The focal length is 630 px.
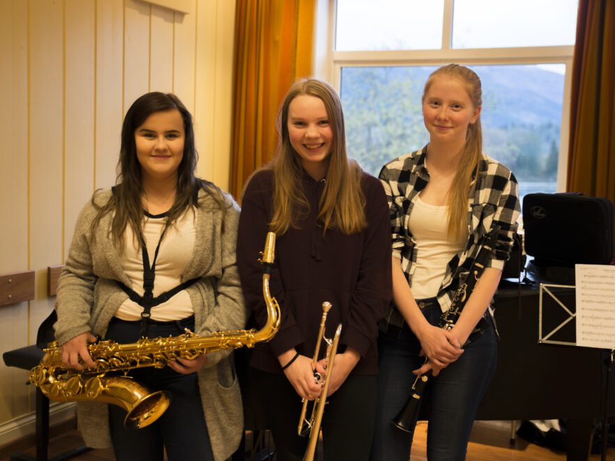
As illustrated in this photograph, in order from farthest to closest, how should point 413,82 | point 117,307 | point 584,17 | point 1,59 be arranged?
point 413,82 → point 584,17 → point 1,59 → point 117,307

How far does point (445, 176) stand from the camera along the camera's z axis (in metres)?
1.99

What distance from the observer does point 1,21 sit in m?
2.83

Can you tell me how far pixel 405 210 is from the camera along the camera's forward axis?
197 cm

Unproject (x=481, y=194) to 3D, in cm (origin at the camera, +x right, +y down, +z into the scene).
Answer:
(53, -11, 192)

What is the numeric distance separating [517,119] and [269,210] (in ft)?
9.45

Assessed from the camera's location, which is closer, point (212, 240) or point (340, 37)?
point (212, 240)

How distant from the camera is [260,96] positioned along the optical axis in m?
4.27

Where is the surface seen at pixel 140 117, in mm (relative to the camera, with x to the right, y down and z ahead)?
(-483, -326, 1819)

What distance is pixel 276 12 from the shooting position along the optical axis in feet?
13.9

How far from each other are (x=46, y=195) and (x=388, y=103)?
243 centimetres

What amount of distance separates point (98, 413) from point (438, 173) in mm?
1254

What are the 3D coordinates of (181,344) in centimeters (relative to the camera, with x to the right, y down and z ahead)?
(-34, 31, 172)

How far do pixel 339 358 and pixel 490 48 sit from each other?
3.05 m

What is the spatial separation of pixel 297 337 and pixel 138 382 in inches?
18.4

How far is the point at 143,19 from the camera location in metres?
3.63

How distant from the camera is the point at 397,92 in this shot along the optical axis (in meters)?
4.46

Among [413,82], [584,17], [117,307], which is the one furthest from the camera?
[413,82]

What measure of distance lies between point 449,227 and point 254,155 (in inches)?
103

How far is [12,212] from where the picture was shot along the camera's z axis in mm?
2951

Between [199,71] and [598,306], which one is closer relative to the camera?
[598,306]

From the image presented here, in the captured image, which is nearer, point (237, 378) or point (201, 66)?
point (237, 378)

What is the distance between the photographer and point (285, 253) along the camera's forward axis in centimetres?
178
